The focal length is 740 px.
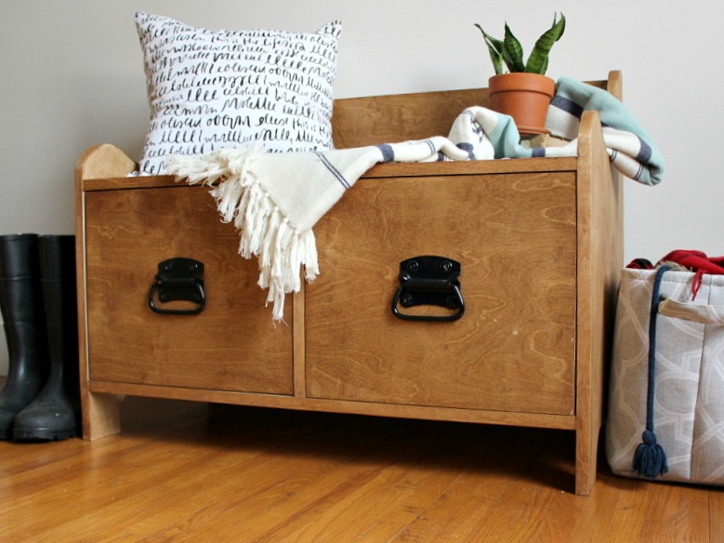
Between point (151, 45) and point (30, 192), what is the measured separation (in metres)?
0.80

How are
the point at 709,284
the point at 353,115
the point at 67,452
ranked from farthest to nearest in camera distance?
the point at 353,115 → the point at 67,452 → the point at 709,284

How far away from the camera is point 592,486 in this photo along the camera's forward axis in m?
1.06

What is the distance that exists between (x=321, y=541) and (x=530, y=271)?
46 centimetres

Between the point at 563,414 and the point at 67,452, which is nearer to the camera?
the point at 563,414

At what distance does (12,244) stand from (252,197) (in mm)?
604

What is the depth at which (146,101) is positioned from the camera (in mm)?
1961

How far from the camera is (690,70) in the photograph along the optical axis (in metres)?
1.42

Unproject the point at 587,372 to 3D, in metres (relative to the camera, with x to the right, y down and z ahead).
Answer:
(0.31, 0.14, 1.03)

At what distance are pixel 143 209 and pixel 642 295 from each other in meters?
0.85

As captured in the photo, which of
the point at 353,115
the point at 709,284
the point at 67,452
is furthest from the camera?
the point at 353,115

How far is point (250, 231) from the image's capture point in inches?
45.3

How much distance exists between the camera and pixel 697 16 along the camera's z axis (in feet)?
4.61

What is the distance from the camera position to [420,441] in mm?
1346

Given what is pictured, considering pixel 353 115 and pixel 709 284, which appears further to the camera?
pixel 353 115

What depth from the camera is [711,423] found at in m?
1.03

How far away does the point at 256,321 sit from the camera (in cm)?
123

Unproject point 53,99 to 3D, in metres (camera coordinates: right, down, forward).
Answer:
(-0.85, -0.48, 2.09)

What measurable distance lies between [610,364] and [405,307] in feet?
1.22

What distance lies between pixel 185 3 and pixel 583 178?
4.20ft

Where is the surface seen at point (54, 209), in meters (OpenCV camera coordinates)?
(-0.85, -0.17, 2.09)

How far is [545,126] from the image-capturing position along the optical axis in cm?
138

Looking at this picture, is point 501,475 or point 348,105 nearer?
point 501,475
